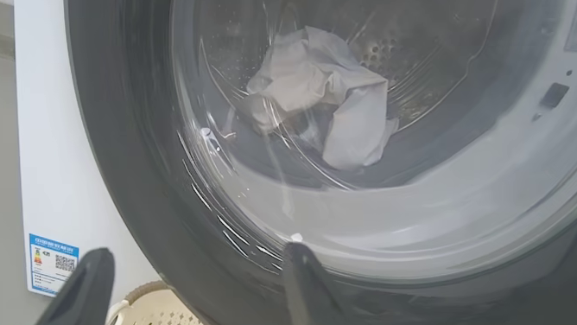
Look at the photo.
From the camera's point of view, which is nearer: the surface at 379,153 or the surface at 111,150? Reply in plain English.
Of the surface at 379,153 and the surface at 111,150, the one in front from the camera's view is the surface at 111,150.
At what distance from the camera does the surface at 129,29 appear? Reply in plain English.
The camera is separated from the surface at 129,29 by 32.3 cm.
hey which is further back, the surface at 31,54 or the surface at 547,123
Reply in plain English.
Looking at the surface at 31,54 and the surface at 547,123, the one further back is the surface at 547,123.
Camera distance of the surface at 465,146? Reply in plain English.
From the viewpoint of this photo, the surface at 465,146 is 44.2 cm away.
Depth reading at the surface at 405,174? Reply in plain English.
Looking through the camera, the surface at 405,174 is about 45.3 cm away.
